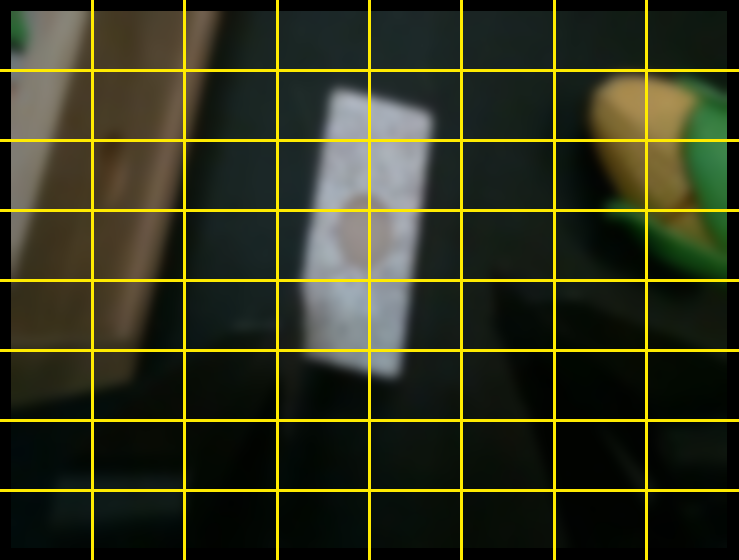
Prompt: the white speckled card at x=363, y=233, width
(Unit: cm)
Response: Best guess: 3.6 cm.

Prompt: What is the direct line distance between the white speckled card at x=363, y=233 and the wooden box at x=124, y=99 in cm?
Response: It comes to 8.2 cm.

